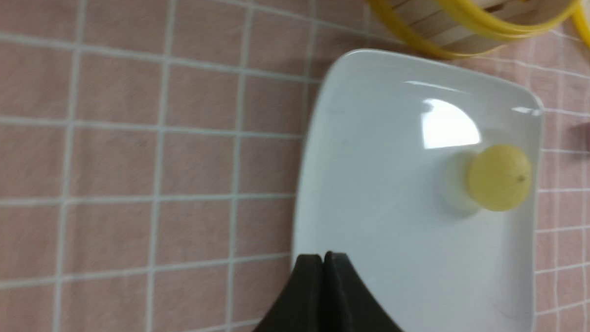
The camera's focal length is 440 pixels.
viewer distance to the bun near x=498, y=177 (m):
0.343
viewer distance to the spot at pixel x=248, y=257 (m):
0.284
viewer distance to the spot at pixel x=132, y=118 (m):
0.255
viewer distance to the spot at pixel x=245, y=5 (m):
0.290
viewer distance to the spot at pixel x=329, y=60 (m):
0.318
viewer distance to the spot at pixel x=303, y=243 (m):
0.289
